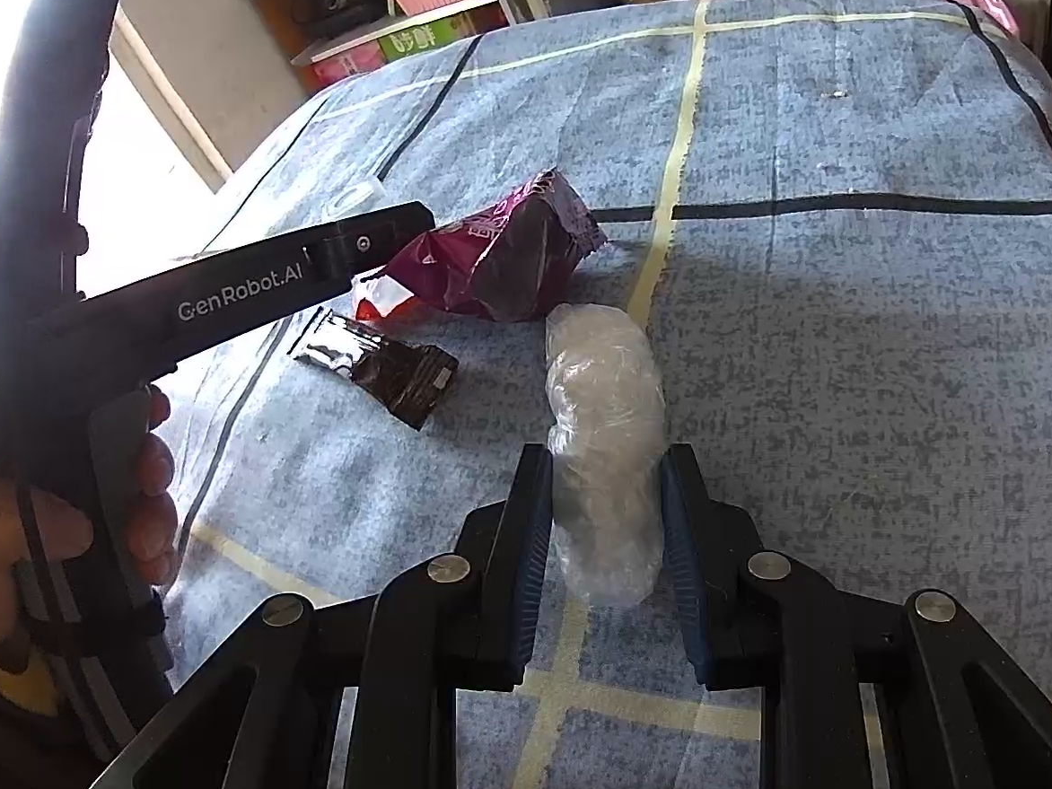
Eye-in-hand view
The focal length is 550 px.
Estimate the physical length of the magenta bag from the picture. 5.6 centimeters
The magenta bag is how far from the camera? 14.4 centimeters
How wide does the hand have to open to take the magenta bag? 3.4 centimeters
